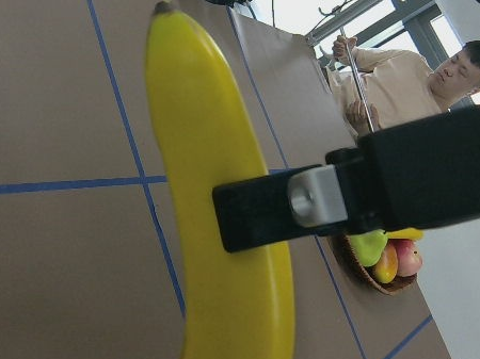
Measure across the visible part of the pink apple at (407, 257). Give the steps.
Physical size ≈ 7.9 cm
Edges: (404, 238), (411, 275)
Size in the image = √((411 − 404)² + (275 − 238)²) = 38 px
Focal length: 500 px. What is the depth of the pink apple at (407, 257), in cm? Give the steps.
Depth = focal length × physical size ÷ size in the image = 500 × 7.9 ÷ 38 = 103.9 cm
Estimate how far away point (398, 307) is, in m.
1.093
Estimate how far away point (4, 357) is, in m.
0.454
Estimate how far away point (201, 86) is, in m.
0.211
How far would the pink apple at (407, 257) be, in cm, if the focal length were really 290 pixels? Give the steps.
Depth = focal length × physical size ÷ size in the image = 290 × 7.9 ÷ 38 = 60.3 cm
